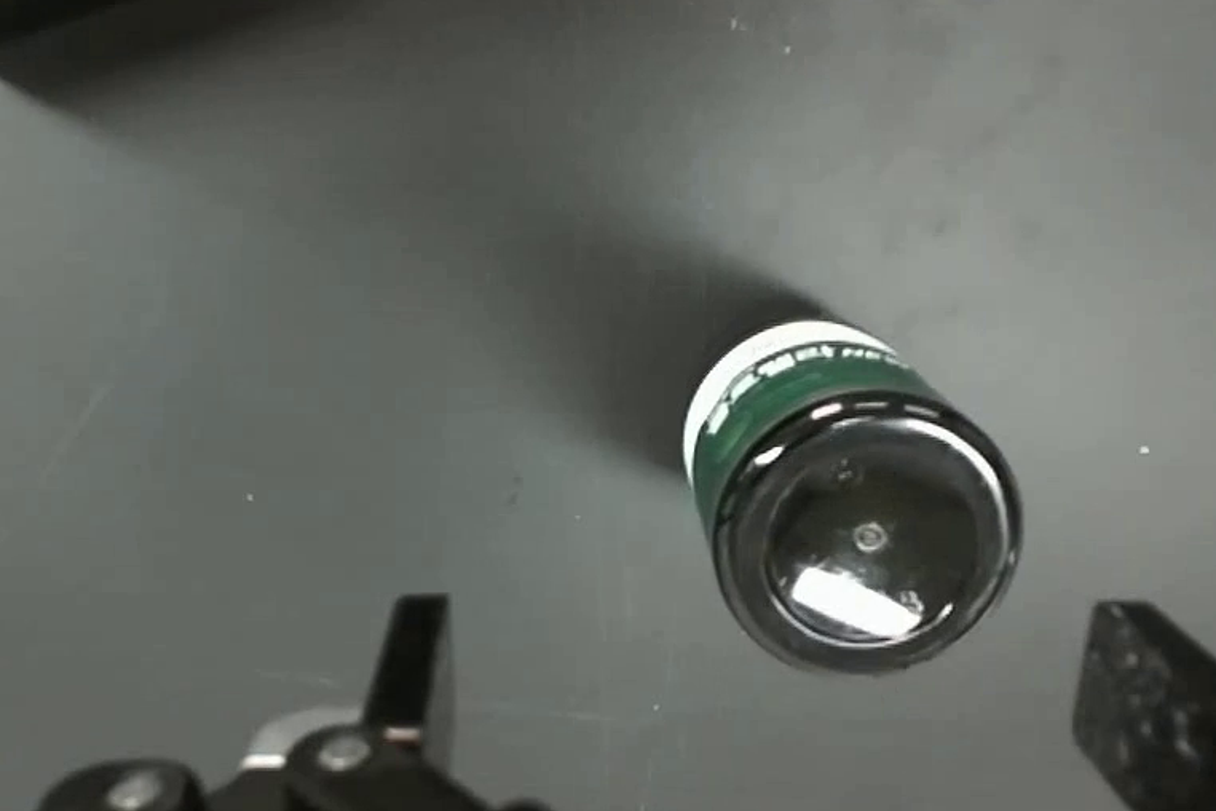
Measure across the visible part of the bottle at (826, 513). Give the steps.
Actual size ≈ 6.0 cm
Endpoints: (735, 615), (937, 393)
Size in the image = √((937 - 735)² + (615 - 393)²) = 300 px
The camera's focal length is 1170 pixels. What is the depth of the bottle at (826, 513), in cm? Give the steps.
Distance = focal length · actual size / size in the image = 1170 · 6.0 / 300 = 23.4 cm
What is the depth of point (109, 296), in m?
0.34
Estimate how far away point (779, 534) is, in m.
0.24
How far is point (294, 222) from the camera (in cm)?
33.5
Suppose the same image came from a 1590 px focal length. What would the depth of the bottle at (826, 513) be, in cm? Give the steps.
Distance = focal length · actual size / size in the image = 1590 · 6.0 / 300 = 31.8 cm
